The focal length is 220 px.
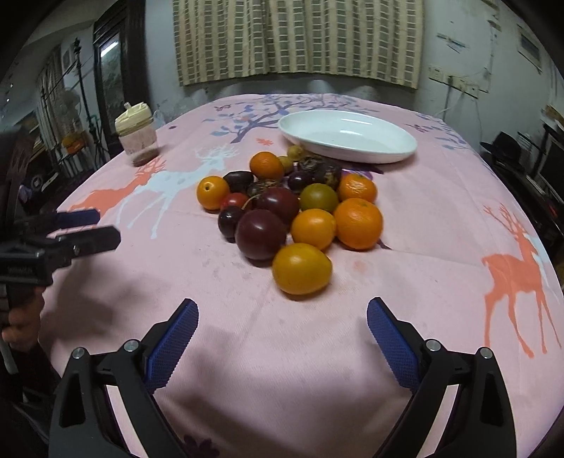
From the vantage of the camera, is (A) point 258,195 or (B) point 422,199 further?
(B) point 422,199

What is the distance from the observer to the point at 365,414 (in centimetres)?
8.8

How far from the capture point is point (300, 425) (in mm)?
87

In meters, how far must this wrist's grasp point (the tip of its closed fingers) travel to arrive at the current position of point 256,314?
0.03

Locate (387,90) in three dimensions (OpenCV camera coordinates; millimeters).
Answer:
(565, -816, 874)

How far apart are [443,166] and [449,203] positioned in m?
0.13

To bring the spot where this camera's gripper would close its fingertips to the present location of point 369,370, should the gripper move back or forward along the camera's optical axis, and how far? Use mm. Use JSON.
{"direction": "back", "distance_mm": 21}

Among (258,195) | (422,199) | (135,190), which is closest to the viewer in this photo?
(258,195)

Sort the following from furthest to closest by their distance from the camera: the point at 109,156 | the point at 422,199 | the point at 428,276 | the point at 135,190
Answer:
the point at 109,156 → the point at 135,190 → the point at 422,199 → the point at 428,276

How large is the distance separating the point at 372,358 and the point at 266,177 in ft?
0.68

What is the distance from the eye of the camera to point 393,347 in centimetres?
7.7

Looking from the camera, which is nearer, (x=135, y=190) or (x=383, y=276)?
(x=383, y=276)

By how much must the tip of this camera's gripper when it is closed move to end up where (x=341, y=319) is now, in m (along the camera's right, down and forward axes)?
(0.038, 0.018, 0.008)

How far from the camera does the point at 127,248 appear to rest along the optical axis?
0.19 metres

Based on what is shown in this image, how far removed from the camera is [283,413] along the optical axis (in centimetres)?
9.3

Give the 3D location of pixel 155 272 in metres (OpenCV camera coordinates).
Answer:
(-0.116, 0.029, 0.171)

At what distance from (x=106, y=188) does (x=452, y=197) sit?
1.911 ft

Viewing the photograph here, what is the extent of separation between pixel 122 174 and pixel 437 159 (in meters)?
0.62

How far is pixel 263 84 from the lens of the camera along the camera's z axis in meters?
1.04

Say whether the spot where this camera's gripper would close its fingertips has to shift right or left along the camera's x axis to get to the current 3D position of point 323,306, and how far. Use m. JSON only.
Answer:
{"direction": "right", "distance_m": 0.027}

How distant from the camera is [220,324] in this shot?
13.8 cm

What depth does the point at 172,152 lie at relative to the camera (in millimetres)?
368

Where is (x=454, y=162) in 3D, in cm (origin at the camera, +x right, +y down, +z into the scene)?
(33.5, -15.1, 30.6)

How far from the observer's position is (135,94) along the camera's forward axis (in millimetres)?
1032

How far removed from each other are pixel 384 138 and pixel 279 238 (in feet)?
1.15

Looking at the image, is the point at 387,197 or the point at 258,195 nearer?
the point at 258,195

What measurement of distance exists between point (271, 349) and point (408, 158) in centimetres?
35.9
